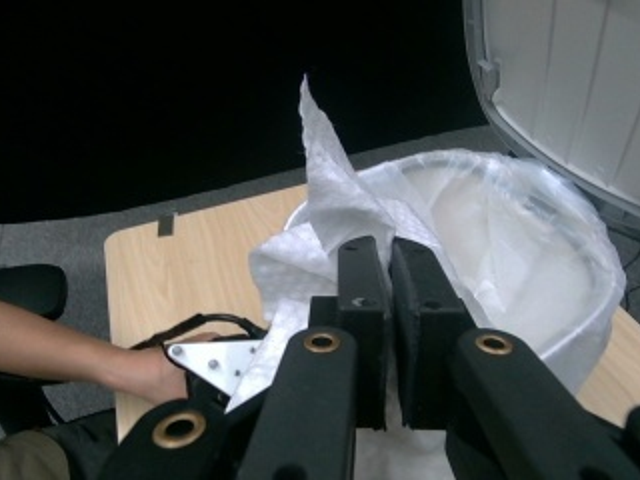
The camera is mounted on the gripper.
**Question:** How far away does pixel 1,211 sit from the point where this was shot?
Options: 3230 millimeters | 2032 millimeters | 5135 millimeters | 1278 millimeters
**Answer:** 1278 millimeters

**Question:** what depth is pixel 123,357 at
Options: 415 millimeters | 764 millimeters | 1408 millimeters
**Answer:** 415 millimeters

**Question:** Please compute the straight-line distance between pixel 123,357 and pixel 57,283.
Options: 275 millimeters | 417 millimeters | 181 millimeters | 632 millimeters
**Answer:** 181 millimeters

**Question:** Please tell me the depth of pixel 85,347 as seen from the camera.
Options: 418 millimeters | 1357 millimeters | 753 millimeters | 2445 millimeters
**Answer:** 418 millimeters

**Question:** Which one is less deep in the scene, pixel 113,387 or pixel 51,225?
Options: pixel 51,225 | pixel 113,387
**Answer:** pixel 113,387

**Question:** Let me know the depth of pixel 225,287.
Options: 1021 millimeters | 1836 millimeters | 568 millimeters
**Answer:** 568 millimeters

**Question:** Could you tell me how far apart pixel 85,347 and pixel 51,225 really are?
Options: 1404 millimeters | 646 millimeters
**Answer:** 1404 millimeters

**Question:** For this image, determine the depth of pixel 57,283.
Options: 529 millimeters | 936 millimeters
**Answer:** 529 millimeters

